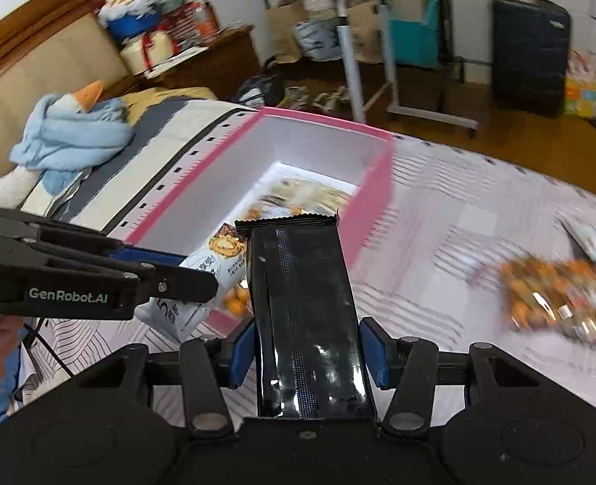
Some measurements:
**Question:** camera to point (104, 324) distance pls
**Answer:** 43.3 cm

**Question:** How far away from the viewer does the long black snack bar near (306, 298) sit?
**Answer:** 14.0 cm

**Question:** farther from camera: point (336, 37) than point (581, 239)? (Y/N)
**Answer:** Y

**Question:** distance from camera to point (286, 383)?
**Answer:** 11.6 cm

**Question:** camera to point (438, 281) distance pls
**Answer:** 34.5 cm

